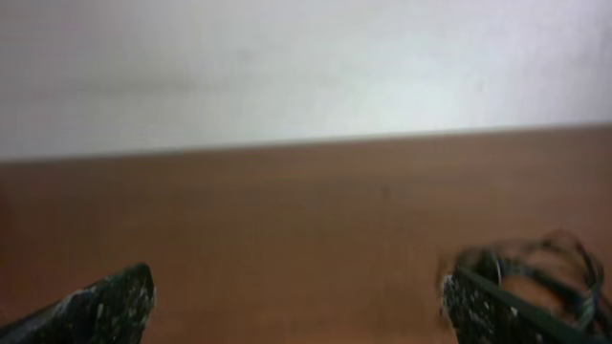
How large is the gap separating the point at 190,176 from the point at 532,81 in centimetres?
67.8

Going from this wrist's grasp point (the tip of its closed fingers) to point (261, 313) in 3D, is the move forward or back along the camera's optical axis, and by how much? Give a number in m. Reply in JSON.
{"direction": "forward", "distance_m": 0.188}

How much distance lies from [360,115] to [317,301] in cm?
40.7

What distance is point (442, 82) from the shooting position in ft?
1.962

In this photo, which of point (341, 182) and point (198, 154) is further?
point (198, 154)

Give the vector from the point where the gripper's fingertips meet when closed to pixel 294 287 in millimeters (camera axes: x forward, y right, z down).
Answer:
(215, -12, 81)

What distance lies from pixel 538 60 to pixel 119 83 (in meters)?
0.778

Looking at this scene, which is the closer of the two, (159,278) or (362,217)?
(159,278)

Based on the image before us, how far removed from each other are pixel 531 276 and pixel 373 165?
275 mm

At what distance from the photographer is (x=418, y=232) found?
1.235 feet

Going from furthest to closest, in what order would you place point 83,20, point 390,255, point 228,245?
1. point 83,20
2. point 228,245
3. point 390,255

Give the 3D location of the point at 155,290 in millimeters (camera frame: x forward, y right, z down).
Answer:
(309, -152, 119)

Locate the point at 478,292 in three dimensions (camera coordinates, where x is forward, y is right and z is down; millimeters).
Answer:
(81, 45, 32)

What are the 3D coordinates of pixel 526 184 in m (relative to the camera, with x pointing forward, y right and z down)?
(0.464, 0.331, 0.018)

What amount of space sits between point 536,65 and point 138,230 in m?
0.752

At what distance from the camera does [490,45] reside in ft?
1.880

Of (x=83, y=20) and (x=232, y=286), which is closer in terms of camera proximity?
(x=232, y=286)

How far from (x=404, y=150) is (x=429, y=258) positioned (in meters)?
0.285

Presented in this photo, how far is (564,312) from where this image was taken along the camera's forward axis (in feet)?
0.902

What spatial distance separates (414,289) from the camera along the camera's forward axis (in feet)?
0.996

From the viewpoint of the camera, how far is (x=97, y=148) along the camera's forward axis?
1.881 feet

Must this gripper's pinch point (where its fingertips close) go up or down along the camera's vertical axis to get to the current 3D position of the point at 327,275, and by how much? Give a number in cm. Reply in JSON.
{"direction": "down", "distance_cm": 7.3}

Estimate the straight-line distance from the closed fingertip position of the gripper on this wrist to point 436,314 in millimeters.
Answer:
237

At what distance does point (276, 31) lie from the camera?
525mm

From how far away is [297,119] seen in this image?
60.3cm

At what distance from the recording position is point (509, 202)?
0.428m

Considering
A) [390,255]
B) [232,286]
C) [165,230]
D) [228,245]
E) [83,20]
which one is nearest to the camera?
[232,286]
